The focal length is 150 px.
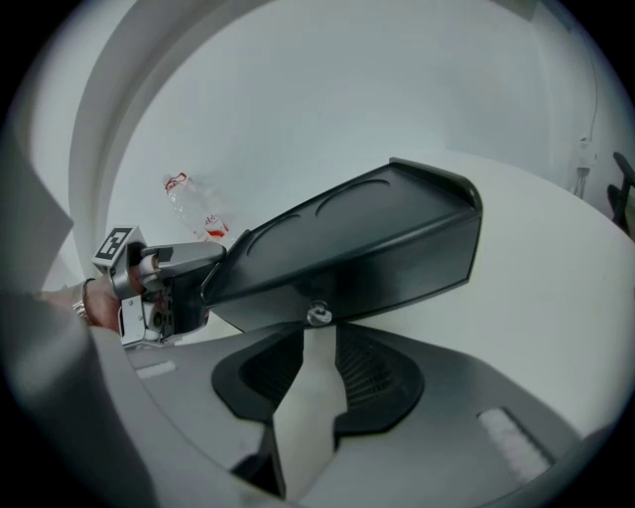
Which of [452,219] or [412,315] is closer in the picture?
[452,219]

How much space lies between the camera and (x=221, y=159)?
298mm

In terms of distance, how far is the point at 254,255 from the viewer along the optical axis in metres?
0.150

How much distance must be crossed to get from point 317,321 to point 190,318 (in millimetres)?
164

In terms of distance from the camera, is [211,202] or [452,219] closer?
[452,219]

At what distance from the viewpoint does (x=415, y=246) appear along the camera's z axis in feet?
0.240

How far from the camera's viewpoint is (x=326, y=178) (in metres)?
0.347

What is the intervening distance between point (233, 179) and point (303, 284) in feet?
1.214

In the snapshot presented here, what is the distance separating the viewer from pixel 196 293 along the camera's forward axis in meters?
0.152

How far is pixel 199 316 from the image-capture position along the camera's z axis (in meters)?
0.152

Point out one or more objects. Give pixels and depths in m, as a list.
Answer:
- small metal knob [317, 317]: 0.108 m

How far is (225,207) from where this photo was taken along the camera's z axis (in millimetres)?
377

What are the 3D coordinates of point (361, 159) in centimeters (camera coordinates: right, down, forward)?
(10.0, -21.8, 31.9)

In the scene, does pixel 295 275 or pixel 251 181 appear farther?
pixel 251 181

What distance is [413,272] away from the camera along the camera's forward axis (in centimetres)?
9.9

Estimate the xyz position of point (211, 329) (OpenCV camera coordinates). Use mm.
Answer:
(-198, 146, 221)

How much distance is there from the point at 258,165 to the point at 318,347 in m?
0.383

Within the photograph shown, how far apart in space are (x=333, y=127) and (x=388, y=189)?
262mm
